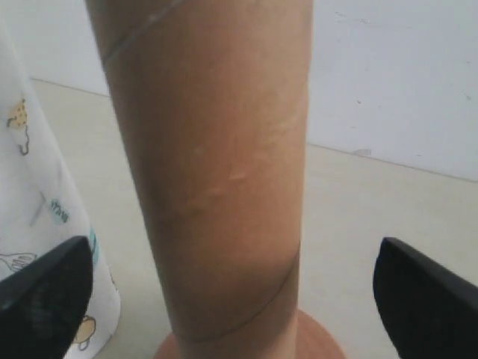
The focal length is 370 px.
Input: Tell the distance of the fingers tips to the cardboard tube @ (206, 75). [millimetres] Answer in a sentence.
Output: The separation between the fingertips and the cardboard tube @ (206, 75) measures 68 mm.
Input: Along the line the hand is pointing, how far ahead of the fingertips does the printed paper towel roll @ (42, 209) lie, in millimetres? Answer in a sentence.
Output: Along where the gripper points, the separation between its tips and the printed paper towel roll @ (42, 209) is 78 mm.
Input: Is the printed paper towel roll @ (42, 209) found on the right side of the jaws from the camera's view? Write 1 for yes and 0 for no.
Output: 0
